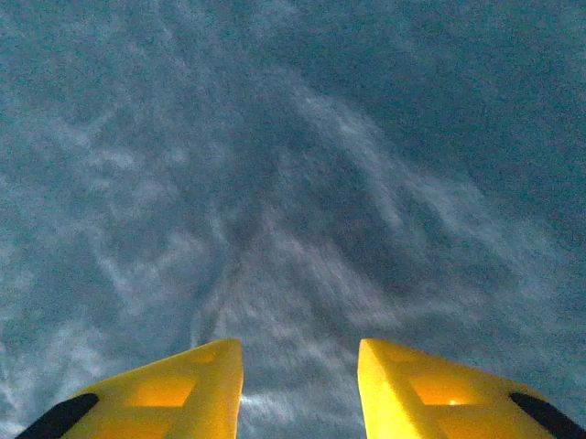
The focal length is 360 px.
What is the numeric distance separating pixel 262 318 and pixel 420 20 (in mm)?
111

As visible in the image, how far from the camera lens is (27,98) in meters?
0.14

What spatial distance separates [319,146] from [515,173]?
0.06m

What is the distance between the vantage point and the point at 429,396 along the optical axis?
71mm

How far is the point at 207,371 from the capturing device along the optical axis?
2.82 inches

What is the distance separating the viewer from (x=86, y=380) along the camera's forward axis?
0.597ft

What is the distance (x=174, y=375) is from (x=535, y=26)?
0.12 metres

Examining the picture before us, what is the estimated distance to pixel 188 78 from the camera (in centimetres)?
11.6

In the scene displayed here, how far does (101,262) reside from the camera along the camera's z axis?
0.15 meters

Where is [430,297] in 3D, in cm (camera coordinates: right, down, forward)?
(4.5, 2.4, 11.7)

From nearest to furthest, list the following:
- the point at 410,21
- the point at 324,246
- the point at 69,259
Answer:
1. the point at 410,21
2. the point at 324,246
3. the point at 69,259

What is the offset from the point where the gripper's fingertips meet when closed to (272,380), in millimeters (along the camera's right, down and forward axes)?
(-10, 30, 54)

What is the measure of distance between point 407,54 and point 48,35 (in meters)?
0.12

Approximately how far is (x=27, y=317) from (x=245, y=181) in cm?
14.5

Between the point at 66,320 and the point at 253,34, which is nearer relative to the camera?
the point at 253,34

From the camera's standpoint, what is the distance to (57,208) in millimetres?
150

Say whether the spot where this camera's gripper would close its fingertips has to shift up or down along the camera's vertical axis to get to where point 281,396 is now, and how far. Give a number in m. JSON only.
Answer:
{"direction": "down", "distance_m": 0.038}

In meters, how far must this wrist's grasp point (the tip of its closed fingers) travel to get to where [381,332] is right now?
0.04

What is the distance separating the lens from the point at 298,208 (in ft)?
0.39

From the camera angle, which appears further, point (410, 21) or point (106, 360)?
point (106, 360)

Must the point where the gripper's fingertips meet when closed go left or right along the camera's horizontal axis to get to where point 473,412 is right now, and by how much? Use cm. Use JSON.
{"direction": "right", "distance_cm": 2.8}

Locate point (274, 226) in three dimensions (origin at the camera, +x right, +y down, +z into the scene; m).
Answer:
(-0.007, 0.001, 0.124)

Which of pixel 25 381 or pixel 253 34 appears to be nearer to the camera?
pixel 253 34

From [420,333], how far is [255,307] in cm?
6.1

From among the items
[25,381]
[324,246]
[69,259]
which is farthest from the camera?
[25,381]

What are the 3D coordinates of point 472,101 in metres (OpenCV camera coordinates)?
(0.048, -0.033, 0.096)

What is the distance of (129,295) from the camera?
15.4 centimetres
